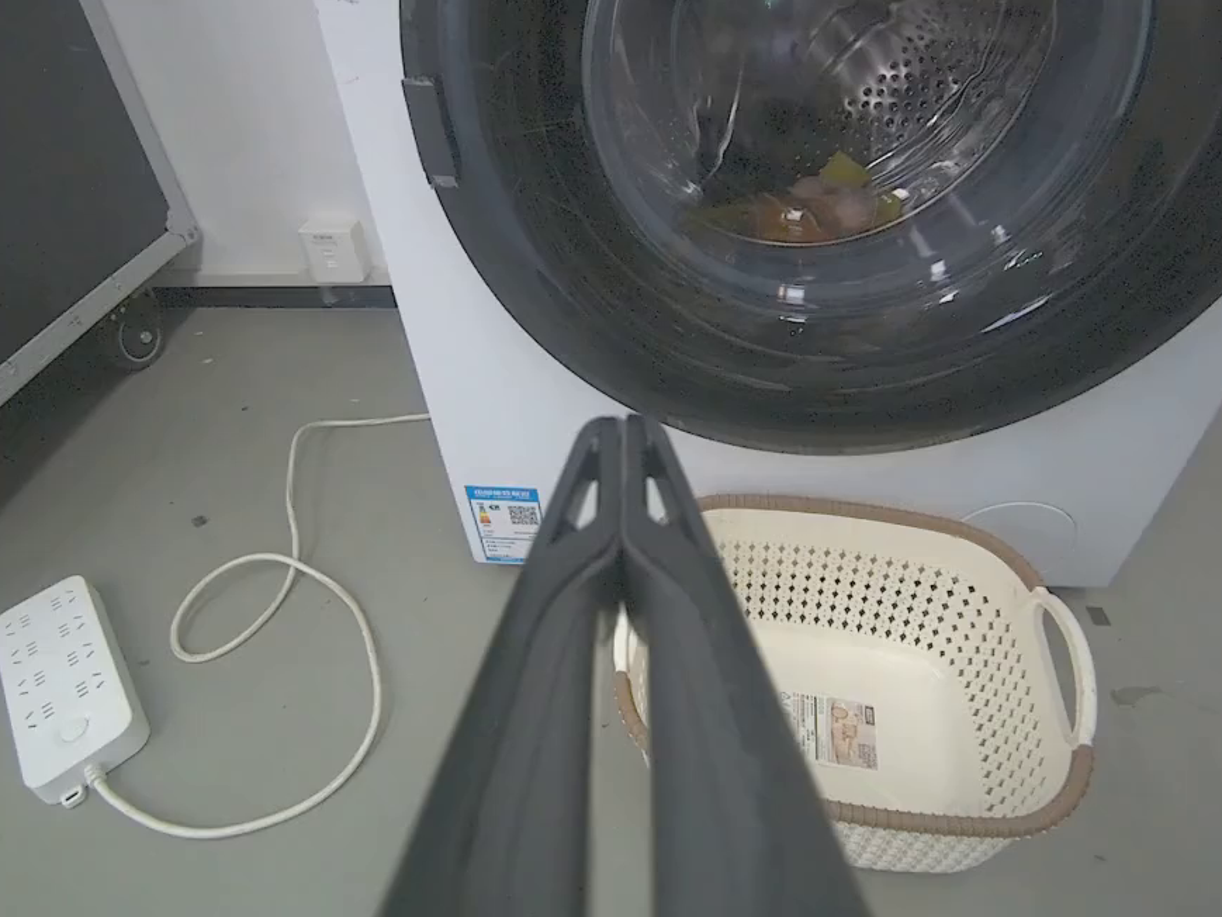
Judging by the image, how wide do you think the small white controller is? I need it in cm. 10.9
how far is it the small white controller at 69,696 to the cream basket at 895,602
I need it in cm. 75.6
Ranking the washer and the cream basket by distance from the camera, which comes out farther? cream basket
